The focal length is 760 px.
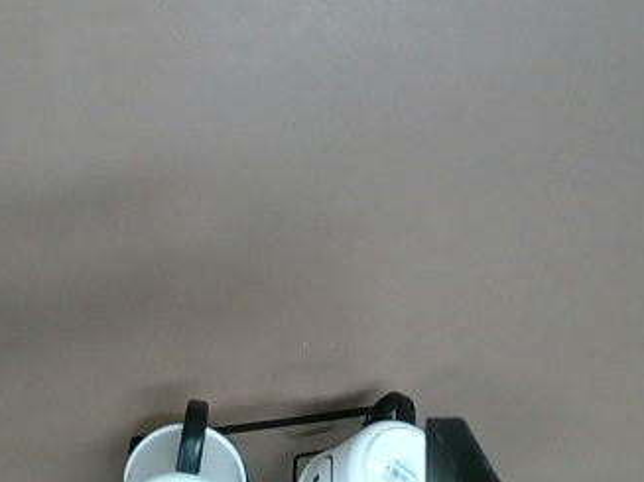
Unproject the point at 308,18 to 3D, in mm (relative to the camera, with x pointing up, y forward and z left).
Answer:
(177, 593, 11)

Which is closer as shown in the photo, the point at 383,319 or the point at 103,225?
the point at 103,225

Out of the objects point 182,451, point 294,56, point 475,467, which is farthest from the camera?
point 294,56

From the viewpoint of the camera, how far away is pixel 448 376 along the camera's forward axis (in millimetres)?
681

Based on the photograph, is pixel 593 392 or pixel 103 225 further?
pixel 593 392

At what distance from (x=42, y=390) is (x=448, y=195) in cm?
37.7

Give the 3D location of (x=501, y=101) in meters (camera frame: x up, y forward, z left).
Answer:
(0.115, 0.629, -0.146)

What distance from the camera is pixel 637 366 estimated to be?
2.300 feet

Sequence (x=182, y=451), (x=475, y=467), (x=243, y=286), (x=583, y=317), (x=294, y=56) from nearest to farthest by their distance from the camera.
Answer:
(x=475, y=467)
(x=182, y=451)
(x=294, y=56)
(x=243, y=286)
(x=583, y=317)

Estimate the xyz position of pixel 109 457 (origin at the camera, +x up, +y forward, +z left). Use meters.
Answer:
(-0.185, 0.661, 0.183)

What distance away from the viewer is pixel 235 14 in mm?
585

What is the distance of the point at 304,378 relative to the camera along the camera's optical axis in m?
0.666

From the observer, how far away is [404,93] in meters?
0.618

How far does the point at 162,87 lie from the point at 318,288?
8.26 inches

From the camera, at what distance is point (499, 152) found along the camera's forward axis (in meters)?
0.640

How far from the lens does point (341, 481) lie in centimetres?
55.9

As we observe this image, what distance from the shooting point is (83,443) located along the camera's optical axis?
65.5cm

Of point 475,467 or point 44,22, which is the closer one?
point 475,467

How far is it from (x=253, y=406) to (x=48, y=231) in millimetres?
228

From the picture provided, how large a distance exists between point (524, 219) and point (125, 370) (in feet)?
1.176

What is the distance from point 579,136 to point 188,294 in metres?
0.350

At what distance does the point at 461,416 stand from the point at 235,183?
28.3cm

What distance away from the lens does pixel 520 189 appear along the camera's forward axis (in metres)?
0.649
